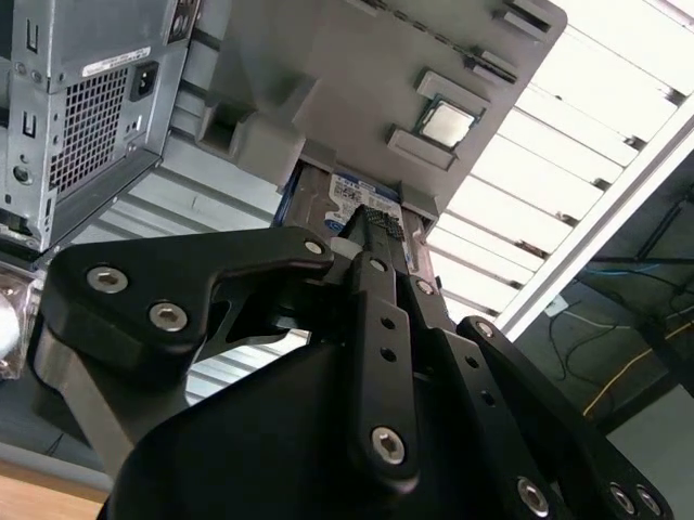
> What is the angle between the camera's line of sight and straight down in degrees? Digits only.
32
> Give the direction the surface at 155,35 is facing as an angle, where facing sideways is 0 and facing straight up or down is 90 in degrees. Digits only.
0
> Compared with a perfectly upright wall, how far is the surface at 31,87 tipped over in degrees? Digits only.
85
